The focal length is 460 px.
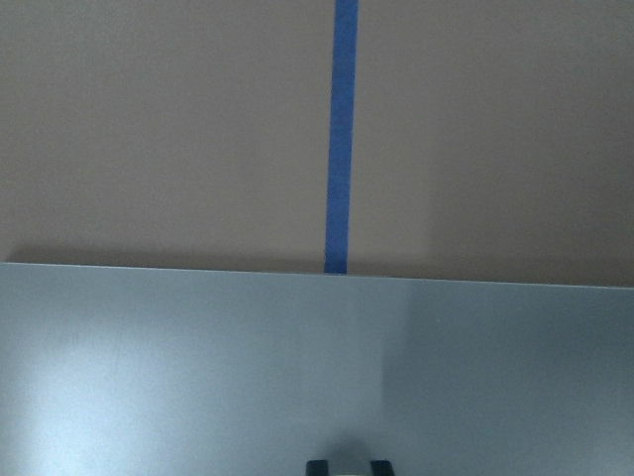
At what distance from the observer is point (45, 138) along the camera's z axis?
0.209m

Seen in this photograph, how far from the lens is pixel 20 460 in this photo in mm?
203

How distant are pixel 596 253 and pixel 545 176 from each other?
40 mm

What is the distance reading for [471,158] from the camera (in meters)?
0.200

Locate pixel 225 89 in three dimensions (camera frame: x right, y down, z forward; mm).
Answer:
(-41, -67, 204)

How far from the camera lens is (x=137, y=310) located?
200mm

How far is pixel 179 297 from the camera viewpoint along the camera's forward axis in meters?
0.200

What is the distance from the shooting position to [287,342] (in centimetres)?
19.7

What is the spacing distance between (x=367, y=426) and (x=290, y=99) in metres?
0.146

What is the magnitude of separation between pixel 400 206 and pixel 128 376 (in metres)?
0.140

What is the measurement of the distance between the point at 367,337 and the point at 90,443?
129 mm

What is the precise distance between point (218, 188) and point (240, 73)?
5.2cm

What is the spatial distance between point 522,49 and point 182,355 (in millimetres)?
197

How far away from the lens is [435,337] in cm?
19.4

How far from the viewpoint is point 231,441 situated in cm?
19.9

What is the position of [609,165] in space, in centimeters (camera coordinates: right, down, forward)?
(12.6, -3.2, 19.8)

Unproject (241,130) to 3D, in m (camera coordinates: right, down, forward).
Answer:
(-0.034, -0.049, 0.205)

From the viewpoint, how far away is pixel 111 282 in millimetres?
201
